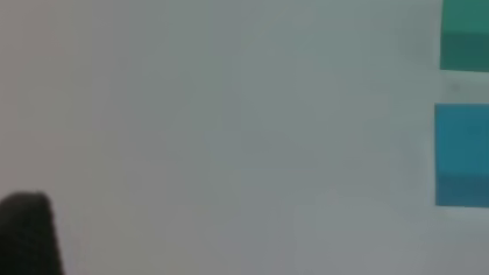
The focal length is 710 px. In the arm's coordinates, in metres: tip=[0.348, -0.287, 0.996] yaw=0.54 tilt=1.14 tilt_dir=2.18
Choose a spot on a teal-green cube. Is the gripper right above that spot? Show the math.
Teal-green cube: at (479, 23)
Spot straight below the gripper: below the image
Offset right in the image ≈ 0.071 m
Offset up in the image ≈ 0.215 m
Image right, in the arm's axes = (cos(yaw), sin(yaw)) = (cos(0.54), sin(0.54)) = (0.858, 0.514)
Image up, in the arm's axes = (-sin(yaw), cos(yaw)) = (-0.514, 0.858)
Move = offset right × image right + offset up × image up = 0.071 × (0.858, 0.514) + 0.215 × (-0.514, 0.858) = (-0.050, 0.221) m
Target = tip + move = (0.348, -0.287) + (-0.050, 0.221) = (0.298, -0.066) m
Length of the move = √((-0.050)² + 0.221²) = 0.227 m
Lined up (within 0.02 m)? 0.227 ≥ 0.02, so no
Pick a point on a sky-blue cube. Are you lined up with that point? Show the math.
Sky-blue cube: at (476, 153)
Spot straight below the gripper: below the image
Offset right in the image ≈ 0.056 m
Offset up in the image ≈ 0.133 m
Image right, in the arm's axes = (cos(yaw), sin(yaw)) = (cos(0.54), sin(0.54)) = (0.858, 0.514)
Image up, in the arm's axes = (-sin(yaw), cos(yaw)) = (-0.514, 0.858)
Move = offset right × image right + offset up × image up = 0.056 × (0.858, 0.514) + 0.133 × (-0.514, 0.858) = (-0.020, 0.143) m
Target = tip + move = (0.348, -0.287) + (-0.020, 0.143) = (0.328, -0.144) m
Length of the move = √((-0.020)² + 0.143²) = 0.144 m
Lined up (within 0.02 m)? 0.144 ≥ 0.02, so no
